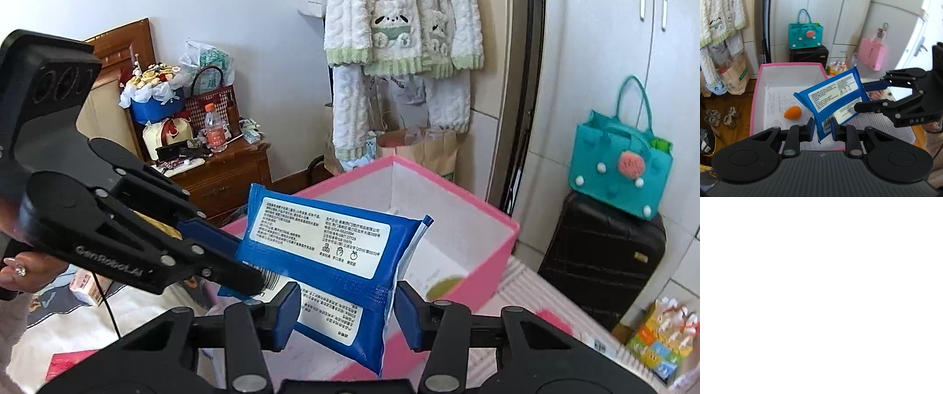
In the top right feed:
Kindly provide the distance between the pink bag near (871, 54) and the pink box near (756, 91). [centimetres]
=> 107.6 centimetres.
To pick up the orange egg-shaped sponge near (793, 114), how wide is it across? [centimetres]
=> 5.1 centimetres.
